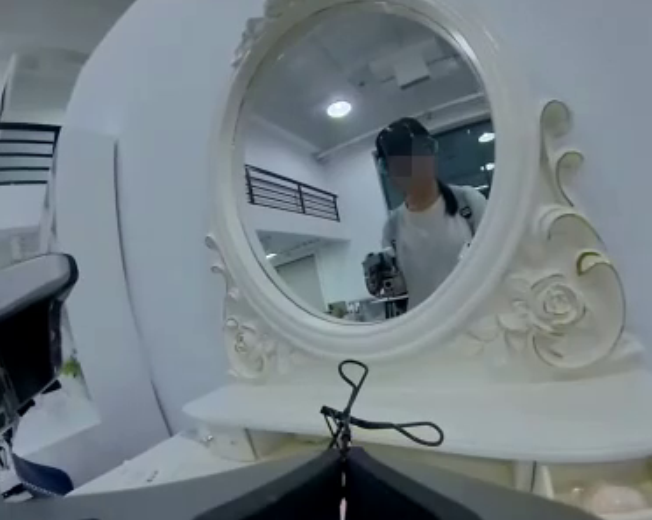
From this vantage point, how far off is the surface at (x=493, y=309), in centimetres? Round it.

27

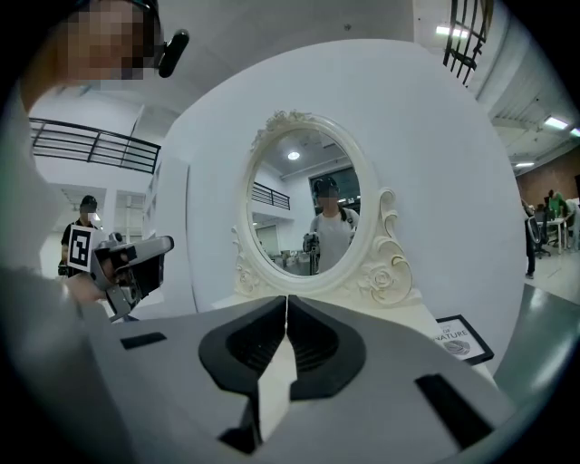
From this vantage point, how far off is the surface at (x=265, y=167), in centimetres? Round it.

57

